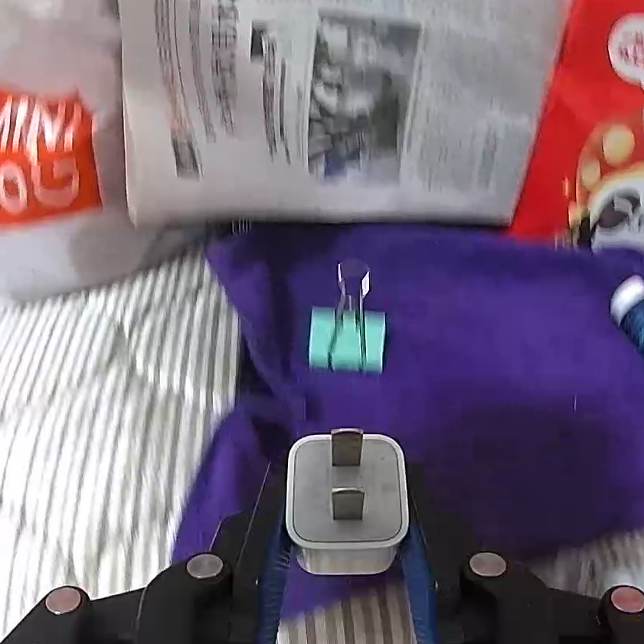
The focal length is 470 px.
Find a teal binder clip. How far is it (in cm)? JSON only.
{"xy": [349, 338], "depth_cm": 25.8}
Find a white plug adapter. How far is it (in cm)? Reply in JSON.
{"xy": [346, 509], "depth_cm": 9.3}
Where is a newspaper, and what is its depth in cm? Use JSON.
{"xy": [328, 70], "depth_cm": 23.2}
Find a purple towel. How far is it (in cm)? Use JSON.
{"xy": [505, 408], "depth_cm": 25.5}
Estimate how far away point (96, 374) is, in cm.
24.5
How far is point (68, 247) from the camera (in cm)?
23.8
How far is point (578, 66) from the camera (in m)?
0.235
